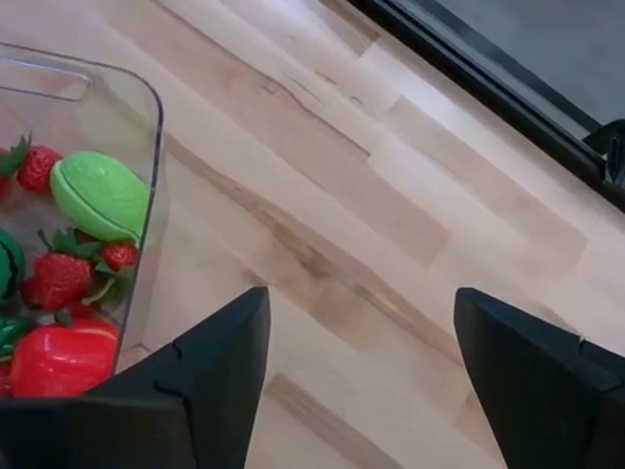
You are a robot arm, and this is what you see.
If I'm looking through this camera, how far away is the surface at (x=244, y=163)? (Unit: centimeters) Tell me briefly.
About 34.7 centimeters from the camera.
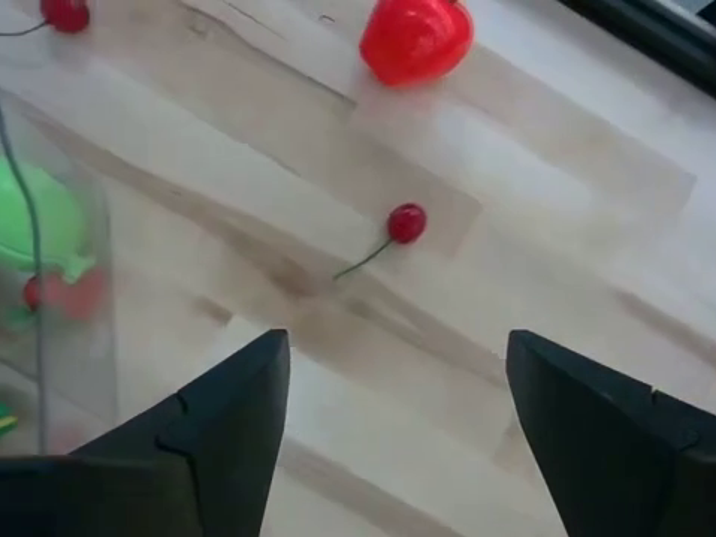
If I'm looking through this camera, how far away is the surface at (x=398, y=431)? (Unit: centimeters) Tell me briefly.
About 28.1 centimeters from the camera.
